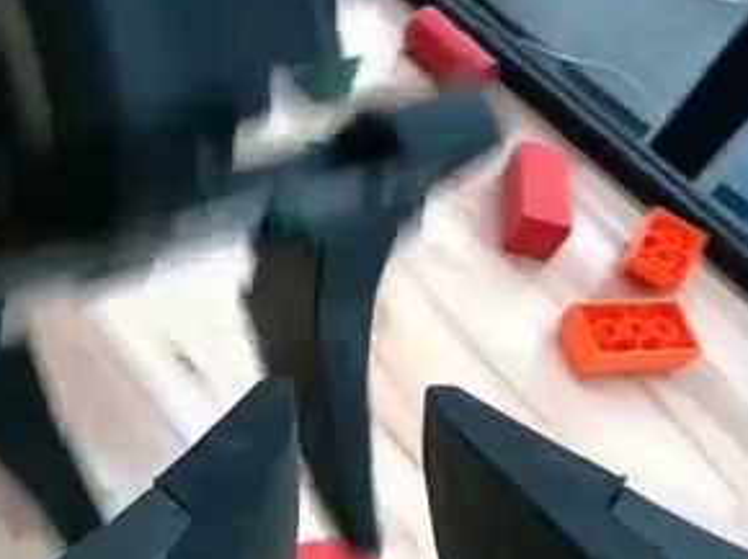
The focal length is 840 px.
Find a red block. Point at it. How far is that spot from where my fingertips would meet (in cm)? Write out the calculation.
Where the fingertips would meet: at (371, 414), depth ≈ 10.9 cm
Red block: at (540, 168), depth ≈ 46.6 cm
Ahead = object depth − fingertip depth = 46.6 − 10.9 = 35.7 cm
Right of the fingertips ≈ 12.9 cm
Down from the fingertips ≈ -7.6 cm
Distance = √(ahead² + right² + down²) = √(35.7² + 12.9² + (-7.6)²) = 38.7 cm
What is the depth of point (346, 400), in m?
0.19
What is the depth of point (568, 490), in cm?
7.4
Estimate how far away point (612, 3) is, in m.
2.28
